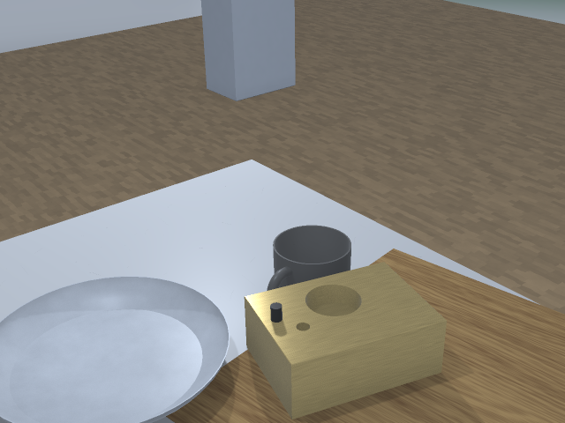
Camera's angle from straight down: 62 degrees
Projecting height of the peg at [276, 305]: 14 millimetres
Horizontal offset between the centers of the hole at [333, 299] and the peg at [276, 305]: 57 millimetres
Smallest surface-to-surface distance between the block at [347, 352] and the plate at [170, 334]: 16 millimetres
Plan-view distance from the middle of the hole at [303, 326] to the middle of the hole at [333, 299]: 48 millimetres
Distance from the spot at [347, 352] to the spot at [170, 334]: 185 millimetres
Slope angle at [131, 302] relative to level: 30 degrees
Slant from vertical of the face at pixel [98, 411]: 90 degrees
